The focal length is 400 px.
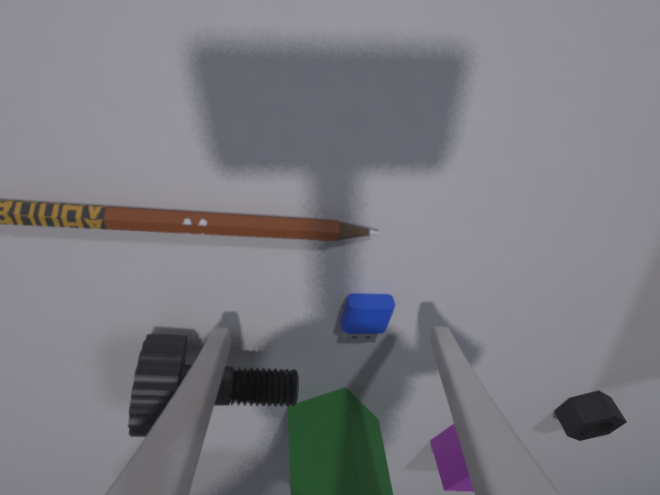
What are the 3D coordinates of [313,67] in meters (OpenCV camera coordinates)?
(-0.004, -0.046, 0.102)

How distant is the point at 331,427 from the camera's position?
20.8cm

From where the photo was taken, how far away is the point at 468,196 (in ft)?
0.446

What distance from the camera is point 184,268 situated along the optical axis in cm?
14.5

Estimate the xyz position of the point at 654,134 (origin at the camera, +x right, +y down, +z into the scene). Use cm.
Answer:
(10.2, -3.6, 12.7)

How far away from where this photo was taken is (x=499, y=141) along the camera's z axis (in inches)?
4.82

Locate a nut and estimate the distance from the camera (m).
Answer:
(588, 414), 0.251 m

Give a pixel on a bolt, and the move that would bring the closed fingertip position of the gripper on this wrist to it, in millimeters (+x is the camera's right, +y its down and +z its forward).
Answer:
(165, 379), offset (-60, 15, -7)

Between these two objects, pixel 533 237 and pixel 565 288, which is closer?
pixel 533 237

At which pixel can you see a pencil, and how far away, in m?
(174, 221), 0.122 m

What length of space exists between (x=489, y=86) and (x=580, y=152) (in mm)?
43

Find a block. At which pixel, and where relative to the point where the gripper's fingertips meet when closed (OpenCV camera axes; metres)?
(336, 447), offset (0.003, 0.067, 0.048)

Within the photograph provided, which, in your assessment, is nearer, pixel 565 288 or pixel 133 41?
pixel 133 41

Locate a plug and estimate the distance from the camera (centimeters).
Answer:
(366, 316), 16.3 centimeters

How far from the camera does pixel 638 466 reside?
39.3 cm

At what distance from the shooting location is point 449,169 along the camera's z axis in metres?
0.127

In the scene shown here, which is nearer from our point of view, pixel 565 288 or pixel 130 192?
pixel 130 192

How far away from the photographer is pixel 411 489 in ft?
1.199

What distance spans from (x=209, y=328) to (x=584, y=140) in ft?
0.505

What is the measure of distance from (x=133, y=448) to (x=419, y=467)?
0.708 feet

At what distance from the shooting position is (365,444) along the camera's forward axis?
0.212m

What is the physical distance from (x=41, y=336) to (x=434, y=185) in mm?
164
